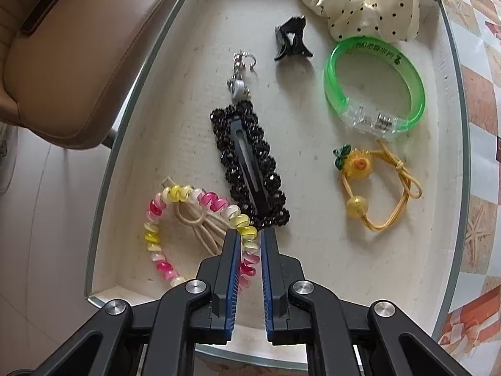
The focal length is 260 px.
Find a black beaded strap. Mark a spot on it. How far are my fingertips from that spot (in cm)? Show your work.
Where the fingertips would meet: at (251, 237), depth: about 13.1 cm
Black beaded strap: at (233, 123), depth: about 15.7 cm
Forward = object depth - fingertip depth = 15.7 - 13.1 = 2.6 cm
Right of the fingertips: about -1.1 cm
Down from the fingertips: about -6.3 cm
Distance = sqrt(forward^2 + right^2 + down^2) = sqrt(2.6^2 + (-1.1)^2 + (-6.3)^2) = 6.9 cm
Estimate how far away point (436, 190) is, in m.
0.153
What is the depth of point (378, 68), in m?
0.169
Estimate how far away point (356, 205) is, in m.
0.142
